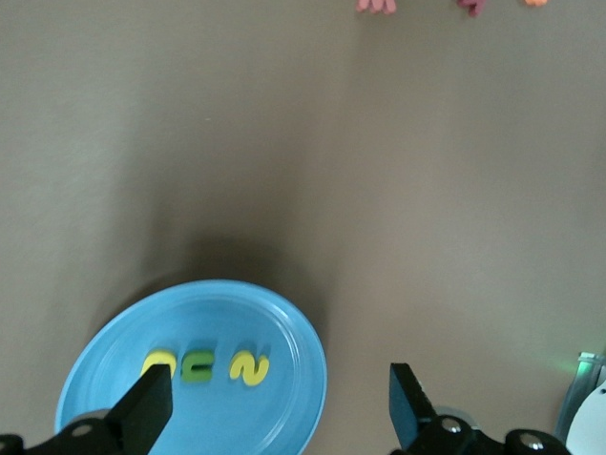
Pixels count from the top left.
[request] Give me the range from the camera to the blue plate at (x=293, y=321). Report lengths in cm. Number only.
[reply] 30.5
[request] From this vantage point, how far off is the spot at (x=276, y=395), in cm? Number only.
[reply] 31.7
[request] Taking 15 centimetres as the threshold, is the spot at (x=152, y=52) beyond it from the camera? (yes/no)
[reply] Yes
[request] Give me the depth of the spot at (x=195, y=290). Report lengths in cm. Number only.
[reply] 27.1
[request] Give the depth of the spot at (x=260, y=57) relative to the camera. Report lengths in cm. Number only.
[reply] 28.7
